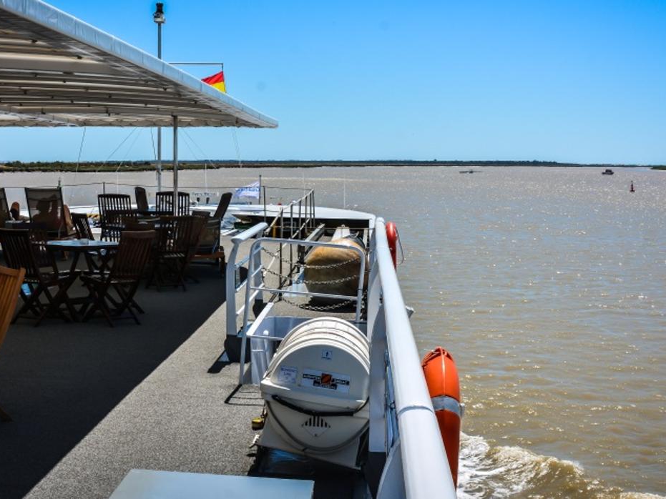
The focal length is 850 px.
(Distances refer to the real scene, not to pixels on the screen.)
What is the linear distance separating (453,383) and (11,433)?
264 cm

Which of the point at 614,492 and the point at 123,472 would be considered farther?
the point at 614,492

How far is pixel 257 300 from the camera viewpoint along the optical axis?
902 cm

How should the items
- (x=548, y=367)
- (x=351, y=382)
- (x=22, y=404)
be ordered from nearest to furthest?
(x=351, y=382)
(x=22, y=404)
(x=548, y=367)

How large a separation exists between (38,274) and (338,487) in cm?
488

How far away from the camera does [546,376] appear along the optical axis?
1222cm

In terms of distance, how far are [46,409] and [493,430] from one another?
553cm

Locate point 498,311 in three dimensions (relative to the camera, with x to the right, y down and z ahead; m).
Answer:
(3.37, 1.26, 17.55)

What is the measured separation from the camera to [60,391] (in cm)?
591

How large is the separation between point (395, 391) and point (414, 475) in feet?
1.34

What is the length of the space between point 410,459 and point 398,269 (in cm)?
2299

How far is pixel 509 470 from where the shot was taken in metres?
8.21

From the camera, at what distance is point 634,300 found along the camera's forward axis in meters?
20.0

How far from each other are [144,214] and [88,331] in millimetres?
6517

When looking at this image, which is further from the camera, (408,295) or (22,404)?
(408,295)

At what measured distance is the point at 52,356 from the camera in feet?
22.8

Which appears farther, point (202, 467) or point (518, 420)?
point (518, 420)

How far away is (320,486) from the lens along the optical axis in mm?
4399

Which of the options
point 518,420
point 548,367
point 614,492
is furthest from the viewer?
point 548,367

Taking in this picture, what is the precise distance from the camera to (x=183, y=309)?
928cm

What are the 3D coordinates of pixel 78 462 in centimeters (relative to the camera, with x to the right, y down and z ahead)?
(-137, 115, 456)

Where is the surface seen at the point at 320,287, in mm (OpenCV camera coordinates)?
(-158, 468, 10430)

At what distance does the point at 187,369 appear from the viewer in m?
6.61
